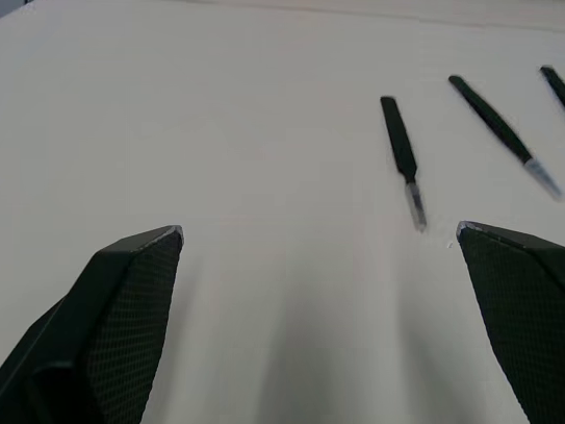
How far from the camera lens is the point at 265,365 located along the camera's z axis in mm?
127

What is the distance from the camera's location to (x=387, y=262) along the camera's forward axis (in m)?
0.153

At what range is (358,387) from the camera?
0.122 meters

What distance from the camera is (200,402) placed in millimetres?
118

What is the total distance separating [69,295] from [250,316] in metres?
0.079

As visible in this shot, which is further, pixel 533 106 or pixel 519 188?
pixel 533 106

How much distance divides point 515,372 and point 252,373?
0.073 meters

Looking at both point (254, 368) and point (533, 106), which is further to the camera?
point (533, 106)

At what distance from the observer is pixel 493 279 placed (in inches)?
3.42

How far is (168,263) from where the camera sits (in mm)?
95

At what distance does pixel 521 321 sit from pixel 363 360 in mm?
60

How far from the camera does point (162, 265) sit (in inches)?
3.58

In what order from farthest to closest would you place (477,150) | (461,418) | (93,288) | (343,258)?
(477,150)
(343,258)
(461,418)
(93,288)

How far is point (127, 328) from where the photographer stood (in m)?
0.069

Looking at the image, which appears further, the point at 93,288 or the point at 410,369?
the point at 410,369

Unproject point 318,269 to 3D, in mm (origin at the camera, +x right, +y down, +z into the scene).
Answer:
(13, 21, 152)

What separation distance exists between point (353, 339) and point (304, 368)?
18mm

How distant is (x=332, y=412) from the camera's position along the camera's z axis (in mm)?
117

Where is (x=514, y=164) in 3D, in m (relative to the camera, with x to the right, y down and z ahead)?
(0.113, -0.023, 0.197)

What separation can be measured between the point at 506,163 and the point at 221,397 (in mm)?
168

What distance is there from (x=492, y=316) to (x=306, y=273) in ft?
0.238

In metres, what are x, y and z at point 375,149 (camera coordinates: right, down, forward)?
(0.047, -0.032, 0.206)

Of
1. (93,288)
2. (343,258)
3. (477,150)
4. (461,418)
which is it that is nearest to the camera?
(93,288)
